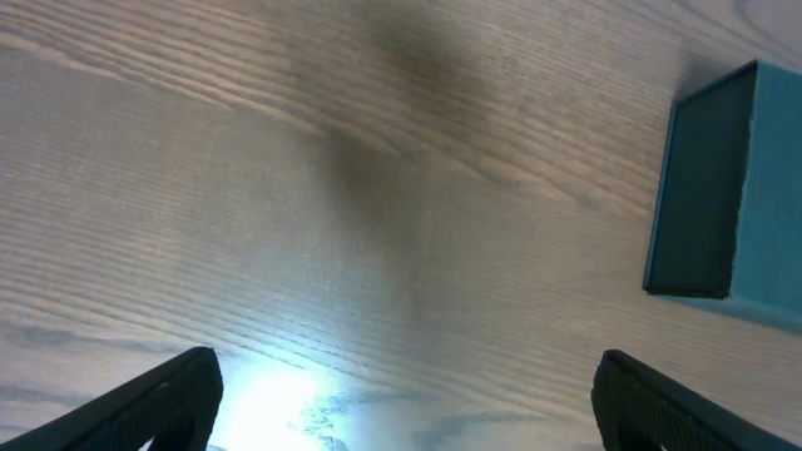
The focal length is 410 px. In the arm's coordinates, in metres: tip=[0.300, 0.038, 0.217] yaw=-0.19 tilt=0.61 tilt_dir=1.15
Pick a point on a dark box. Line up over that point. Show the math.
Dark box: pixel (724, 249)
Going straight down, the gripper lands at: (354, 307)
Gap right in the picture ~ 0.260 m
Gap up in the picture ~ 0.046 m
Picture right, in the arm's axes = (cos(yaw), sin(yaw)) = (cos(-0.19), sin(-0.19)) = (0.982, -0.189)
Picture up, in the arm's axes = (-sin(yaw), cos(yaw)) = (0.189, 0.982)
Move = gap right * picture right + gap up * picture up = 0.260 * (0.982, -0.189) + 0.046 * (0.189, 0.982) = (0.264, -0.004) m
Goal = tip + move = (0.300, 0.038) + (0.264, -0.004) = (0.564, 0.034) m
Distance to move = sqrt(0.264**2 + (-0.004)**2) = 0.264 m
Lined up already (within 0.02 m)? 0.264 >= 0.02, so no
